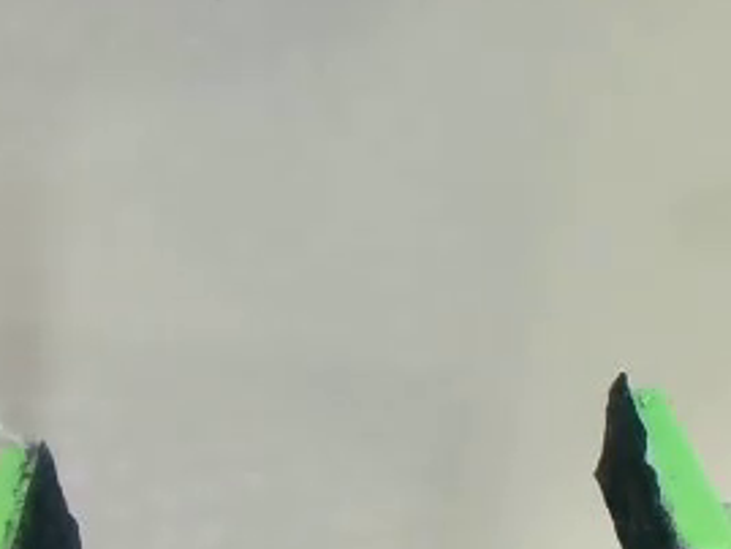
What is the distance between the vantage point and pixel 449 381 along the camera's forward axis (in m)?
0.311

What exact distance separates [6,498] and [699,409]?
0.263 metres

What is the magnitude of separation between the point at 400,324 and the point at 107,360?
9.1 centimetres

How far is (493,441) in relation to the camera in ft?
1.039

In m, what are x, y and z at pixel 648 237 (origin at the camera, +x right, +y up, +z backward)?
(0.093, 0.011, -0.314)

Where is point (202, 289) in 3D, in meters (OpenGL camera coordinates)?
(-0.049, -0.005, -0.295)

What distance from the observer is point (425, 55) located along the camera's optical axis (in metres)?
0.293

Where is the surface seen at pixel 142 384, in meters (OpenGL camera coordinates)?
(-0.068, -0.034, -0.296)

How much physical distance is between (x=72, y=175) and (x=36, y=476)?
17.1 cm

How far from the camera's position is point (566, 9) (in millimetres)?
298

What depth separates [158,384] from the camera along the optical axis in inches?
11.70

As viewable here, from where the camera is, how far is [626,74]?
0.304m

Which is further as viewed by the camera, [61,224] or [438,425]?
[438,425]

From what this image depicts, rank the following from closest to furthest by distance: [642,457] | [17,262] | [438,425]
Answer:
[642,457]
[17,262]
[438,425]

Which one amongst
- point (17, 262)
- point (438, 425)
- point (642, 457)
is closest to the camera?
point (642, 457)

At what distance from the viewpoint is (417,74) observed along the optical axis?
29.4 centimetres

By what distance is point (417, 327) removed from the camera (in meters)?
0.307

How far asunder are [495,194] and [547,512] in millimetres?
109

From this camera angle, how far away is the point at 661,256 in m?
0.316

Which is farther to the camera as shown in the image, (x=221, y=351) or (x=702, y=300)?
(x=702, y=300)

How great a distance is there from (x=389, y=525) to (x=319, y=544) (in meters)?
0.024

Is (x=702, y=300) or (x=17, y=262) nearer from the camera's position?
(x=17, y=262)

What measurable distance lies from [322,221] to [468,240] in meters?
0.046
